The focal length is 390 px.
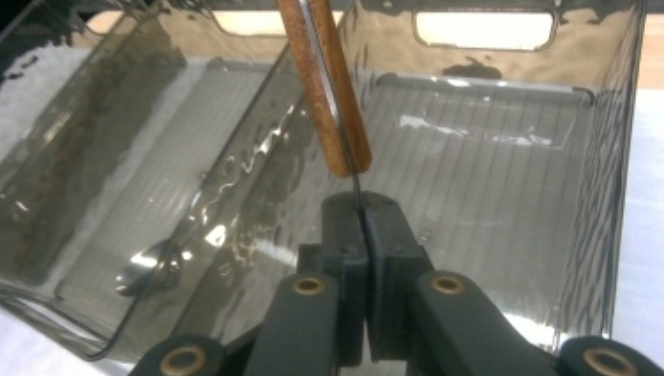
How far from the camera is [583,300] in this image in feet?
0.505

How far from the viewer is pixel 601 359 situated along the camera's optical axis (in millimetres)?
55

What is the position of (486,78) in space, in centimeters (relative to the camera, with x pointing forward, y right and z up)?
(28.0, 11.1, 7.9)

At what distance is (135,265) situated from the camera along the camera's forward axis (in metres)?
0.278

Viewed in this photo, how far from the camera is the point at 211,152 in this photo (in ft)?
1.049

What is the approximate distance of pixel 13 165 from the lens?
26.7 centimetres

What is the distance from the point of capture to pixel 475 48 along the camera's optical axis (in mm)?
262

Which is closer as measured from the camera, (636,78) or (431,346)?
(431,346)

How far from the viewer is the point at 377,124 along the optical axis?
29.0 centimetres

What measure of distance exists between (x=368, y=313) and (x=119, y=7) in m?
0.406

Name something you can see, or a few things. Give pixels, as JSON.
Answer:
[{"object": "wooden-handled utensil", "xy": [325, 82]}, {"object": "spoon", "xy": [149, 269]}]

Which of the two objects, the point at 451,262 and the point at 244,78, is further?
the point at 244,78

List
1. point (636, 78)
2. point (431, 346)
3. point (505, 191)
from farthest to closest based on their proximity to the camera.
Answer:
point (505, 191)
point (636, 78)
point (431, 346)

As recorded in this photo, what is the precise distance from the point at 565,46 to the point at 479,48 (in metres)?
0.050

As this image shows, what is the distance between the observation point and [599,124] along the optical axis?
0.704 feet

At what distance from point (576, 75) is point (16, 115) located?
50.6 cm

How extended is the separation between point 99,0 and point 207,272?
33.8 cm

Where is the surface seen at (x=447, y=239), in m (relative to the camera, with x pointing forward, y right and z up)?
(0.230, 0.069, -0.031)
